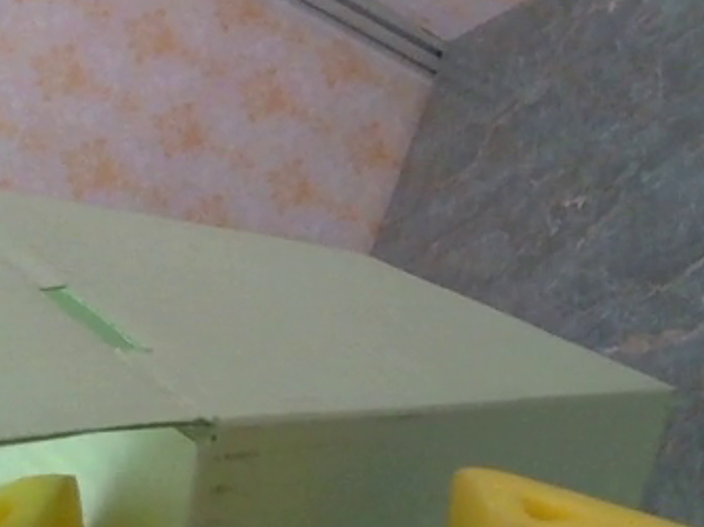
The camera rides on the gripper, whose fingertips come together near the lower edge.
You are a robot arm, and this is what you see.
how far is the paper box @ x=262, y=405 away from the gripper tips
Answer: Roughly 1.2cm.
